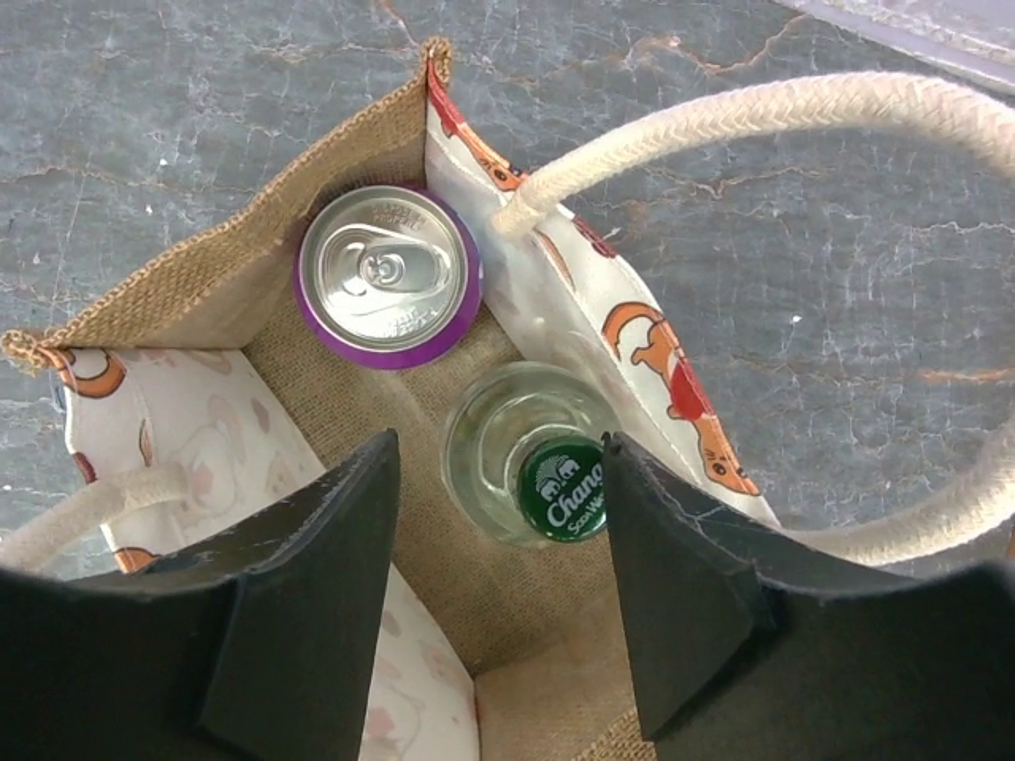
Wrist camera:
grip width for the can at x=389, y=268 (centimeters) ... 6
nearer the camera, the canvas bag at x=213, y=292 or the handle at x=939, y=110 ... handle
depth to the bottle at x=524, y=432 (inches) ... 7
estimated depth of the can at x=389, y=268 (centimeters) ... 20
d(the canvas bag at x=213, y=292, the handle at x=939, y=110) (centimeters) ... 18
